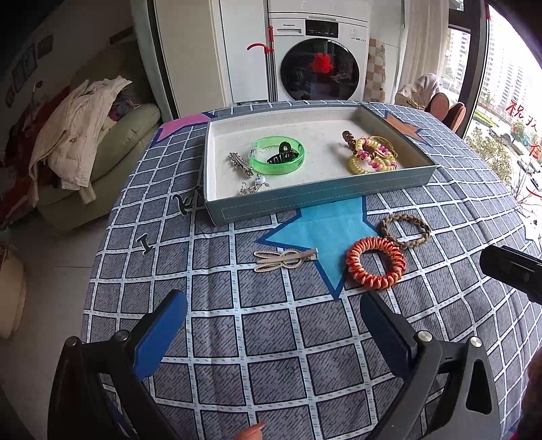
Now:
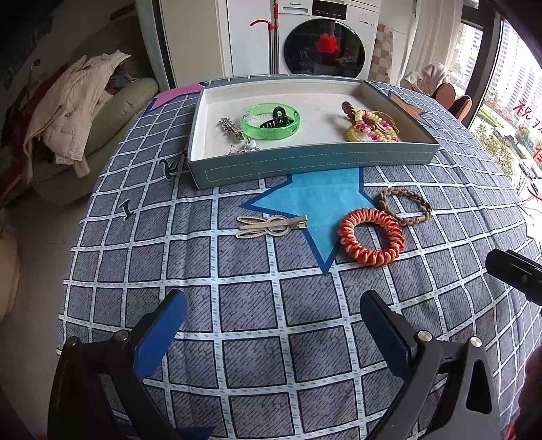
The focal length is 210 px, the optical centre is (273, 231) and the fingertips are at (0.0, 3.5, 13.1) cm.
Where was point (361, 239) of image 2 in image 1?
[366, 265]
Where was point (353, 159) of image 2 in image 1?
[356, 190]
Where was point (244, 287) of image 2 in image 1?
[265, 315]
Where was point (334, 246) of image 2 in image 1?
[342, 274]
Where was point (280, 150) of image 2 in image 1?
[289, 188]
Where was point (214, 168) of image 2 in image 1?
[229, 206]
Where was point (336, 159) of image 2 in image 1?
[340, 191]
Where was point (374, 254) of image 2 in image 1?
[378, 278]
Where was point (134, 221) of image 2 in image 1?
[154, 256]
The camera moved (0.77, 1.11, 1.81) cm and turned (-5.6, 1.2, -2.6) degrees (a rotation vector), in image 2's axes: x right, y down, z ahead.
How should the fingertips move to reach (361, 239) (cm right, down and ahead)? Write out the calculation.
Match in image 1: (366, 265)
Lens distortion: small
Corrected for the turn = (366, 265) rotated by (5.6, -1.2, 2.6) degrees = (359, 248)
Parallax in y = 248 - 239 = 9 px, too small to triangulate
Estimated depth ≈ 15.9 cm
Right of the camera ≈ 7.2 cm
Down from the camera ≈ 0.6 cm
From the fingertips = (right, down, depth) - fingertips = (7.2, 0.6, 15.9) - (0.0, 3.5, 13.1) = (7.2, -2.9, 2.8) cm
Would closing now pinch that exact spot? no
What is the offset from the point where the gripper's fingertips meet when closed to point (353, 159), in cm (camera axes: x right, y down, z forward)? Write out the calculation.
Match in image 1: (356, 190)
Lens distortion: too large to triangulate
Estimated depth ≈ 19.1 cm
Right of the camera ≈ 8.1 cm
Down from the camera ≈ -7.2 cm
From the fingertips = (right, down, depth) - fingertips = (8.1, -7.2, 19.1) - (0.0, 3.5, 13.1) = (8.1, -10.7, 6.0) cm
Would closing now pinch that exact spot? no
